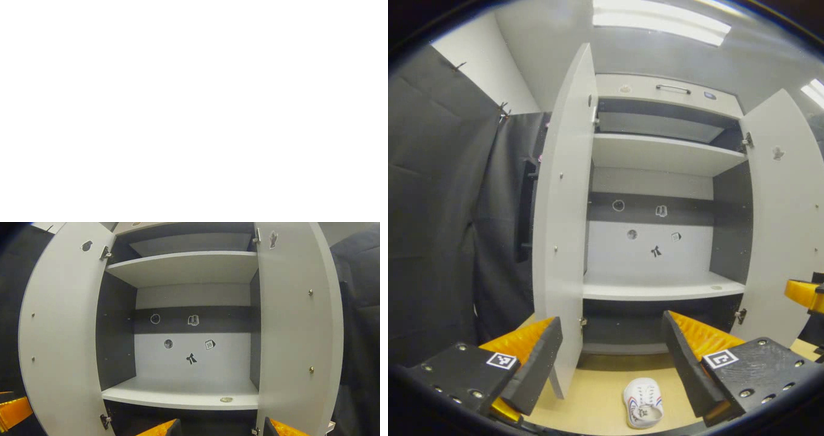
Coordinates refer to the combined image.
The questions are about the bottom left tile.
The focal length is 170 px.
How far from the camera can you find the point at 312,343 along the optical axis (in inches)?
5.30

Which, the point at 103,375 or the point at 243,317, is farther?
the point at 243,317

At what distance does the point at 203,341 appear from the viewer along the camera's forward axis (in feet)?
2.157

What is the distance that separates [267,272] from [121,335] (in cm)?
54.4

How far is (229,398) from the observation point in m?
0.392

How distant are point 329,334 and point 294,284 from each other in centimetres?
10.8

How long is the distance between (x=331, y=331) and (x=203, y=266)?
18.53 inches

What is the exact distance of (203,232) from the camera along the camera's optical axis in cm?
51.5

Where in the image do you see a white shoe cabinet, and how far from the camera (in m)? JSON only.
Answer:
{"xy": [181, 269], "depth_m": 0.538}

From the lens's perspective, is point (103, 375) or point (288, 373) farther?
point (103, 375)

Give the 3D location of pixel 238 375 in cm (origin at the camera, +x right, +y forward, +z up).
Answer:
(19.2, 62.1, -21.2)

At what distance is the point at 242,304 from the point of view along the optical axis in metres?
0.640

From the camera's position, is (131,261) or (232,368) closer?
(131,261)

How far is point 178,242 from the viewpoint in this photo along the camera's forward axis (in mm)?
586

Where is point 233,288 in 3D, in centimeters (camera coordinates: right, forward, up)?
(17.3, 65.3, 19.6)

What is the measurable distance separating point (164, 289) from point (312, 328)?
648 millimetres

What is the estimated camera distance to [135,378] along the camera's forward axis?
2.168 feet

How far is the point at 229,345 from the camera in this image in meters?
0.638
